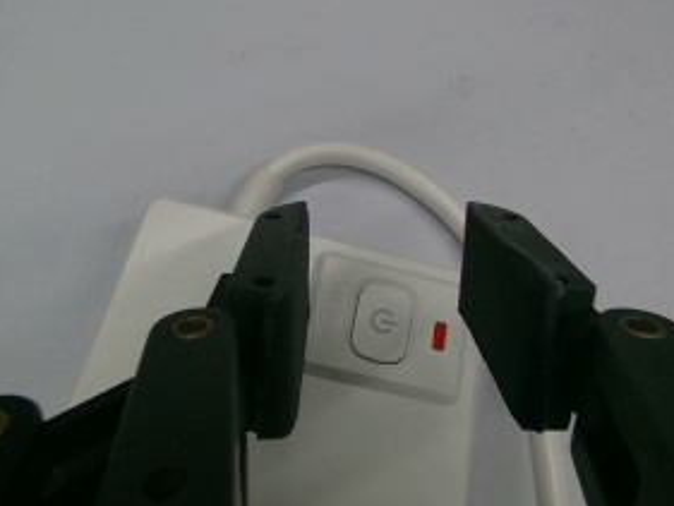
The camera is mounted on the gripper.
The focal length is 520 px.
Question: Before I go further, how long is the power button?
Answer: 1.7cm.

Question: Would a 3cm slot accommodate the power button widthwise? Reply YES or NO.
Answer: YES.

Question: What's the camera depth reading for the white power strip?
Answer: 10.9cm.

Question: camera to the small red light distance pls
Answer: 12.1cm.

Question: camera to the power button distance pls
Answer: 11.8cm.

